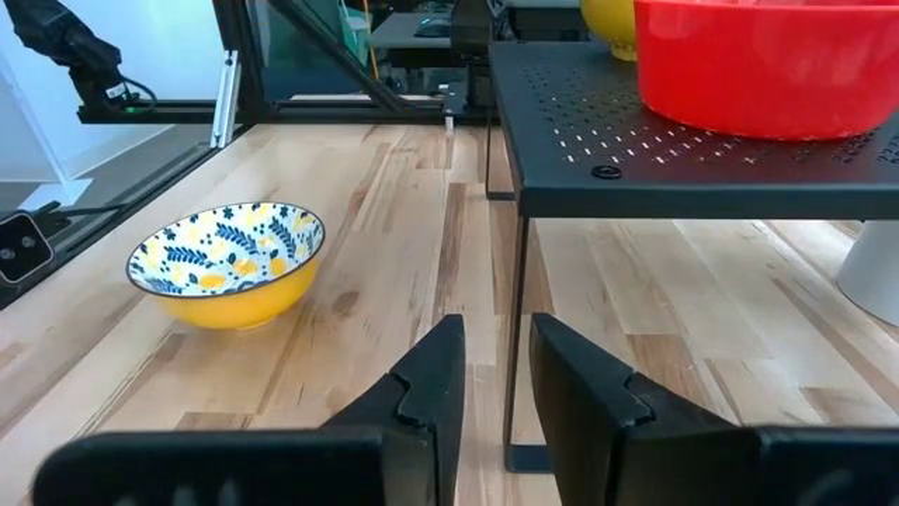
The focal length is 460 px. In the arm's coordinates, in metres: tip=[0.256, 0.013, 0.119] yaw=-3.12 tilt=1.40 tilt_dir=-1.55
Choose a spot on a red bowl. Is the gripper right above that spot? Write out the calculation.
Red bowl: at (773, 69)
Where the gripper would land: below the image
Error right in the image ≈ 0.112 m
Error up in the image ≈ 0.101 m
Image right, in the arm's axes = (cos(yaw), sin(yaw)) = (cos(-3.12), sin(-3.12)) = (-1.000, -0.022)
Image up, in the arm's axes = (-sin(yaw), cos(yaw)) = (0.022, -1.000)
Move = error right * image right + error up * image up = 0.112 * (-1.000, -0.022) + 0.101 * (0.022, -1.000) = (-0.110, -0.103) m
Goal = tip + move = (0.256, 0.013) + (-0.110, -0.103) = (0.146, -0.090) m
Distance to move = sqrt((-0.110)^2 + (-0.103)^2) = 0.151 m
Lined up (within 0.02 m)? 0.151 >= 0.02, so no
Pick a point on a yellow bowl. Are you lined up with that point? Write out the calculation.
Yellow bowl: at (600, 21)
Where the gripper would land: below the image
Error right in the image ≈ 0.097 m
Error up in the image ≈ 0.289 m
Image right, in the arm's axes = (cos(yaw), sin(yaw)) = (cos(-3.12), sin(-3.12)) = (-1.000, -0.022)
Image up, in the arm's axes = (-sin(yaw), cos(yaw)) = (0.022, -1.000)
Move = error right * image right + error up * image up = 0.097 * (-1.000, -0.022) + 0.289 * (0.022, -1.000) = (-0.091, -0.291) m
Goal = tip + move = (0.256, 0.013) + (-0.091, -0.291) = (0.165, -0.278) m
Distance to move = sqrt((-0.091)^2 + (-0.291)^2) = 0.305 m
Lined up (within 0.02 m)? 0.305 >= 0.02, so no
